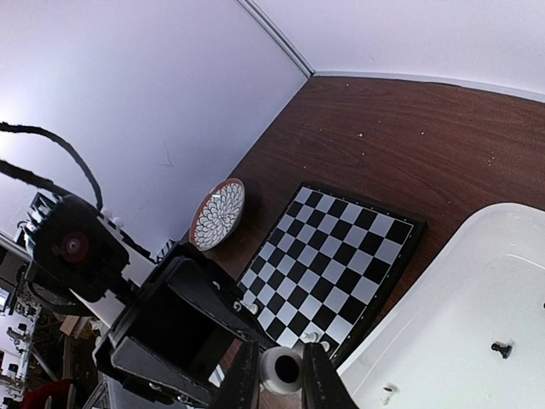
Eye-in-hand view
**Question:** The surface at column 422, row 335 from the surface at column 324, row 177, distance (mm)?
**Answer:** 360

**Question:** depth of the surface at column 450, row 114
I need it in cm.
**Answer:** 43.4

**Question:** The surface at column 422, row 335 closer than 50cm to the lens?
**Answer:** Yep

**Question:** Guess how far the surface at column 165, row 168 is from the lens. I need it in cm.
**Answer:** 80.8

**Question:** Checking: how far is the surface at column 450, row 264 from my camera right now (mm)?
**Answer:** 269

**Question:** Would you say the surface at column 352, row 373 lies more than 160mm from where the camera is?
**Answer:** Yep

